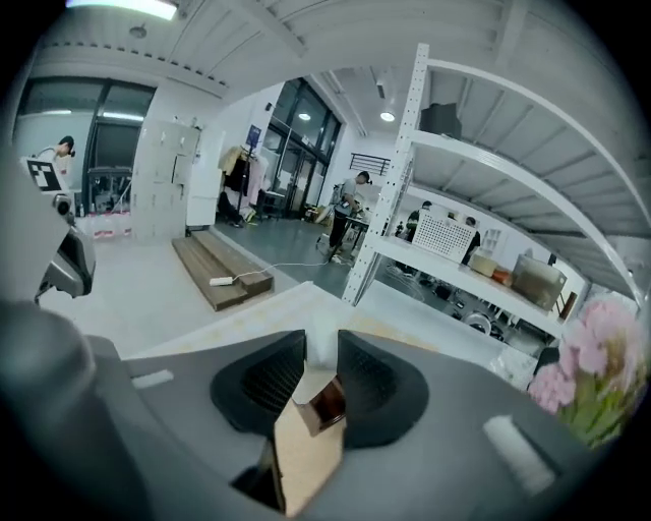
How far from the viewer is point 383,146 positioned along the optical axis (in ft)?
15.648

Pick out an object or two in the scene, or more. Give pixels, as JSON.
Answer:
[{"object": "box", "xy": [329, 402]}]

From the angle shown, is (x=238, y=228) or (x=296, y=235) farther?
(x=296, y=235)

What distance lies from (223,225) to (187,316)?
214.5 centimetres

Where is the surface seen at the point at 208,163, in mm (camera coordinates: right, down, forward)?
(-1897, -1530, 1986)

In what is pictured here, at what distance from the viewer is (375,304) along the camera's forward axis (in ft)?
2.682

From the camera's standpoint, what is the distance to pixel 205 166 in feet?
6.483

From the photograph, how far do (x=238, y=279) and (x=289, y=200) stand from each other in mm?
3740

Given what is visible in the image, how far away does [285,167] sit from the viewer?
409.4 centimetres

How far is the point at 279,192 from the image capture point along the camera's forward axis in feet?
14.054

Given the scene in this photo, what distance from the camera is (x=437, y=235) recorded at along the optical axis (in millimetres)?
736

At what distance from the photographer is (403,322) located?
0.714 metres

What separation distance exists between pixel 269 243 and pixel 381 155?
5.230m

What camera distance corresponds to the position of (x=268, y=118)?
2.747m

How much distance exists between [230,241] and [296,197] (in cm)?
325.8

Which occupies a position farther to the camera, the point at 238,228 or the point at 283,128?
the point at 283,128

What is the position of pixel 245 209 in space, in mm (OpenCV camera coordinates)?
(-1700, -1027, 3144)

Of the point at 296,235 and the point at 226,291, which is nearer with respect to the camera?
the point at 226,291
